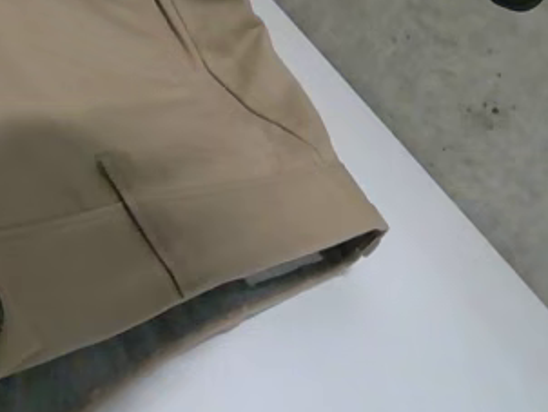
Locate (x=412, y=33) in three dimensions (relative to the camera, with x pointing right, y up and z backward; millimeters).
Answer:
(119, 150, -623)

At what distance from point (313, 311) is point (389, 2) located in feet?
1.295

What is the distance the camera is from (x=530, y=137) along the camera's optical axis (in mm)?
605

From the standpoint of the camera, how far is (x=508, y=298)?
0.553m

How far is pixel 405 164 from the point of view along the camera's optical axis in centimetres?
60.7

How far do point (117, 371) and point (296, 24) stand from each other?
50.4 centimetres

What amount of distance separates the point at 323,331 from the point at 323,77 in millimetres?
348

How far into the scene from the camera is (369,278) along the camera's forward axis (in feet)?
1.235

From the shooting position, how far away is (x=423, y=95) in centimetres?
63.0

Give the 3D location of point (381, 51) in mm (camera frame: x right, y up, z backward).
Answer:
(95, 137, -635)

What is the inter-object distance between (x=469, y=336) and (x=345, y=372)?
0.156 metres

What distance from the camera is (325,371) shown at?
28.4 cm

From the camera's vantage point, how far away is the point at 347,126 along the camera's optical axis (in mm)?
561

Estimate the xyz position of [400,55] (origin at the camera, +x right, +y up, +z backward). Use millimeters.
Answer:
(110, 132, -631)

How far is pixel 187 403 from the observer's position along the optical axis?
215 millimetres

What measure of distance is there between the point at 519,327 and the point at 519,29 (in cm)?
24.1

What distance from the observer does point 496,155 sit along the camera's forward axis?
2.027 feet
